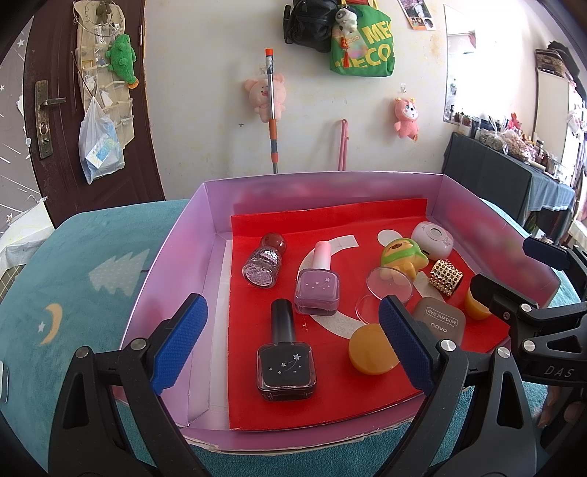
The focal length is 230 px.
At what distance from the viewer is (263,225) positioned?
247mm

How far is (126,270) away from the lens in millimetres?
208

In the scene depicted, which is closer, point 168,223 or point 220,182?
point 220,182

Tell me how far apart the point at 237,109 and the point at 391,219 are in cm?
103.1

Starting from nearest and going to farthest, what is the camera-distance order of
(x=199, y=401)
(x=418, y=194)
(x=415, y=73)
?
(x=199, y=401), (x=418, y=194), (x=415, y=73)

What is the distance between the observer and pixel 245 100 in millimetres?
974

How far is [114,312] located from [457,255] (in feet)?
1.221

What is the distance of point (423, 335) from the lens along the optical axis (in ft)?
0.234

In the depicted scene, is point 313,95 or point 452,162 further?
point 452,162

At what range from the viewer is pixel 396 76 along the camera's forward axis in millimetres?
910

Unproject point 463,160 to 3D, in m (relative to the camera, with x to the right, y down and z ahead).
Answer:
(1.039, -0.448, 1.028)

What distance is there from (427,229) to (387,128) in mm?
1122

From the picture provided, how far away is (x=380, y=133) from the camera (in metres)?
1.108

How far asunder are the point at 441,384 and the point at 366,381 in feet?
0.296

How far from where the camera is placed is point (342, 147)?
109.3cm

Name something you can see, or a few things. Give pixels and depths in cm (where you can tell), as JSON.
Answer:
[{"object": "dark red cap", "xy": [274, 243], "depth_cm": 21.0}, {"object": "teal fleece cloth", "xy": [73, 264]}, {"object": "shallow pink cardboard box", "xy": [176, 252], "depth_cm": 15.3}, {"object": "pink cap", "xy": [321, 256], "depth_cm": 20.2}, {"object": "clear round plastic lid", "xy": [389, 288]}, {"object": "black square nail polish bottle", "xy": [286, 361], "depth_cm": 11.7}]

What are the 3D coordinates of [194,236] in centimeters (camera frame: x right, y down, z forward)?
(-8.8, 0.2, 19.3)

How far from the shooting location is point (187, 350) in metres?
0.083
